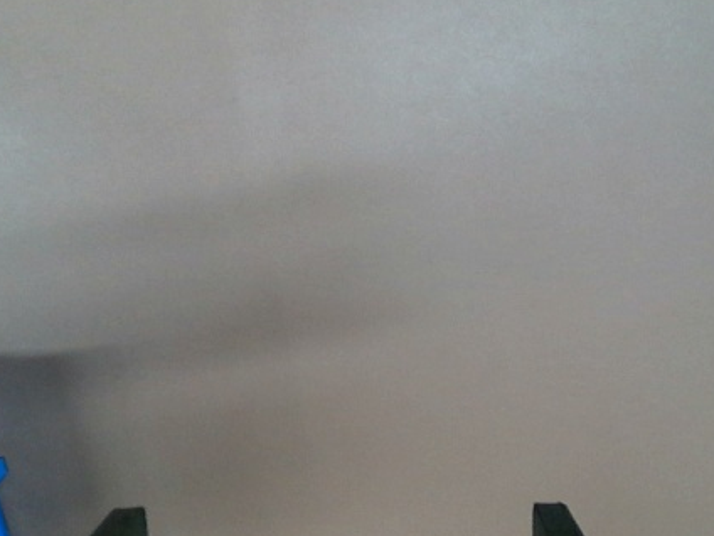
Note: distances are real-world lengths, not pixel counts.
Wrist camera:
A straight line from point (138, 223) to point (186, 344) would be 0.121 m long.
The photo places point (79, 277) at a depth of 0.607 m.
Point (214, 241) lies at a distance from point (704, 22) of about 0.468 m.
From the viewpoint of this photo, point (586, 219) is 0.585 m away.
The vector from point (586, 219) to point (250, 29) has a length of 0.339 m.
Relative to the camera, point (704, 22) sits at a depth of 0.544 m.
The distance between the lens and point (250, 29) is 0.554 m.
